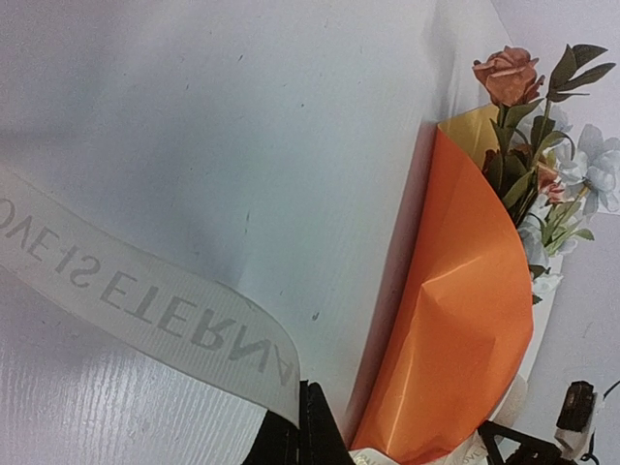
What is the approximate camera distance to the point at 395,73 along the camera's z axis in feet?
0.584

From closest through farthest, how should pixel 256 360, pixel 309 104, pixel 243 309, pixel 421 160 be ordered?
pixel 256 360, pixel 243 309, pixel 309 104, pixel 421 160

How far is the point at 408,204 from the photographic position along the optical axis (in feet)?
0.642

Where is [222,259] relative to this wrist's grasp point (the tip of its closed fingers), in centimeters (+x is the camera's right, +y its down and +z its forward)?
(-3.2, -3.9, 3.4)

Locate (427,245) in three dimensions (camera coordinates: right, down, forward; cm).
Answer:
(7.4, 1.1, 18.5)

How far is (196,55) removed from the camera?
0.361 feet

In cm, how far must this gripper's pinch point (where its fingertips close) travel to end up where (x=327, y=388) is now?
9.1

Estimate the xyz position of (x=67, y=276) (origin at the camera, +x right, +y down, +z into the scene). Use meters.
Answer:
(-0.073, 0.016, 0.084)

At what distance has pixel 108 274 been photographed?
93 millimetres

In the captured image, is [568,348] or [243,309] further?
[568,348]

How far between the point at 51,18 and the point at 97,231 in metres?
0.078

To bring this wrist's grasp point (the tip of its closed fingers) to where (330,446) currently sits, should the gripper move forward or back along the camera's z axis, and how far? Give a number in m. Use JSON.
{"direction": "back", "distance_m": 0.034}

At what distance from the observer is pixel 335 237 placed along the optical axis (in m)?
0.162

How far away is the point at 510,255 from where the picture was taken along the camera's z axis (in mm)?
170

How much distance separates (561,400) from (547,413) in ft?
0.145

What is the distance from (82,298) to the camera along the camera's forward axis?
0.087 meters

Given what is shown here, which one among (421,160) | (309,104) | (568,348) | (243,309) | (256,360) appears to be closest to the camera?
(256,360)

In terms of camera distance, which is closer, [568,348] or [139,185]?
[139,185]

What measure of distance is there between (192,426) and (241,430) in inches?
1.09

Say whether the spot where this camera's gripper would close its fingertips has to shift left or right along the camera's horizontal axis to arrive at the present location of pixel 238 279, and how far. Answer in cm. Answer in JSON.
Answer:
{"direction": "left", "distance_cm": 2.6}

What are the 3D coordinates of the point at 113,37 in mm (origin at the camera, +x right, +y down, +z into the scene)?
(-66, -67, 90)

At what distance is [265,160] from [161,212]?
0.048m

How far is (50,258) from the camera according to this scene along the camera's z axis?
0.266ft

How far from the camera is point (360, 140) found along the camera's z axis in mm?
166

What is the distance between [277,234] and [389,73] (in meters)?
0.117

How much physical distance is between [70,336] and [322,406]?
0.089 meters

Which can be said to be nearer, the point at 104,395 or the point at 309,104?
the point at 104,395
